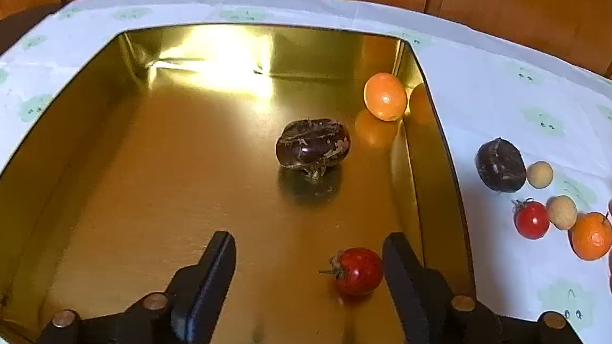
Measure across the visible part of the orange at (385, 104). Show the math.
Actual size ≈ 3.9 cm
Edges: (385, 73), (385, 122)
Size in the image = 122 − 73 = 49 px
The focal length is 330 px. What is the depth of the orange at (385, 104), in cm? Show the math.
Depth = focal length × actual size / size in the image = 330 × 3.9 / 49 = 26.3 cm
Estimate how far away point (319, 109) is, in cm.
27.2
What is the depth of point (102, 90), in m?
0.256
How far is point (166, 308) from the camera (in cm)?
7.2
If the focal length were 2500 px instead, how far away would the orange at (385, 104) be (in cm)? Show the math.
Depth = focal length × actual size / size in the image = 2500 × 3.9 / 49 = 199.0 cm
